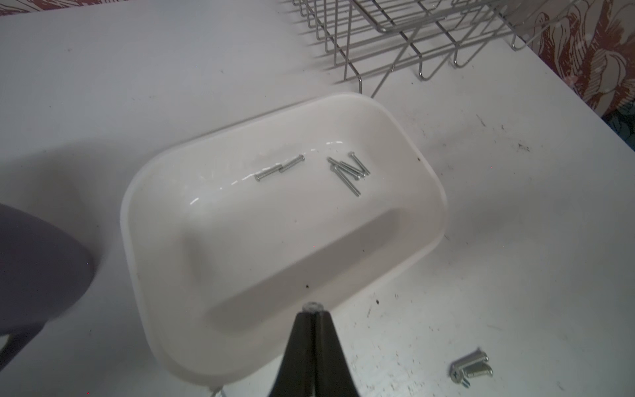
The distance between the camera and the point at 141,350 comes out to 7.2 in.
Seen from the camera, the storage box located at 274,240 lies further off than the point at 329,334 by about 5.8 in.
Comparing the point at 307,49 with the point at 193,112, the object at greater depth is the point at 307,49.
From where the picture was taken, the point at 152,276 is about 6.4 in away.
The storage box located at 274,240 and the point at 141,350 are 5.3 in apart.
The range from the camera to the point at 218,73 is 12.0 in.
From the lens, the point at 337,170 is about 10.4 in away.
